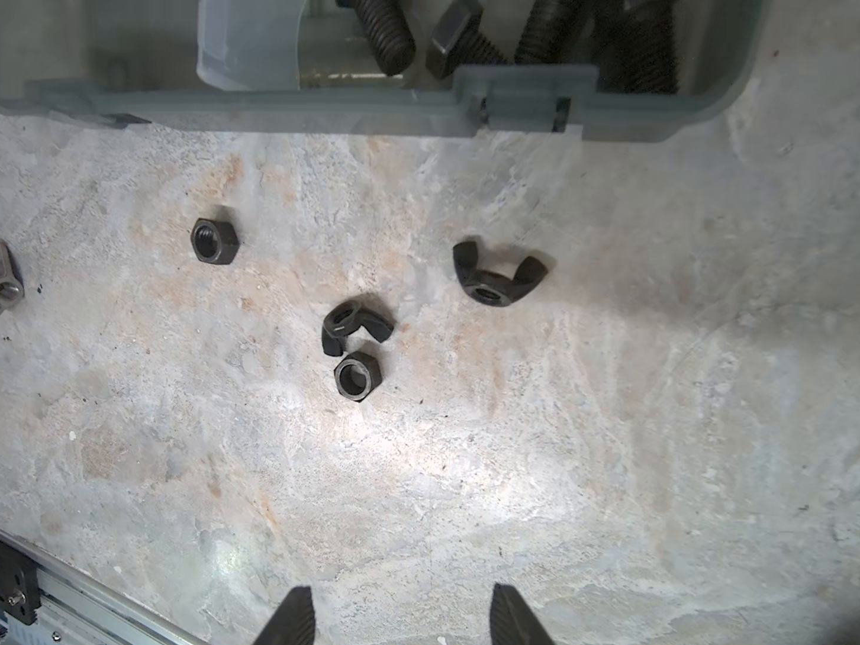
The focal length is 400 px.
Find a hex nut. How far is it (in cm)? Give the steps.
Position in the image: (213, 235)
Edges: (190, 238), (238, 245)
Span in the image = √((238 - 190)² + (245 - 238)²) = 49 px
Actual span ≈ 2.6 cm
Depth = focal length · actual span / span in the image = 400 · 2.6 / 49 = 21.2 cm
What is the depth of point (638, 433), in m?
0.169
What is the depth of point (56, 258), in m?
0.264
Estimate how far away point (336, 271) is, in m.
0.198
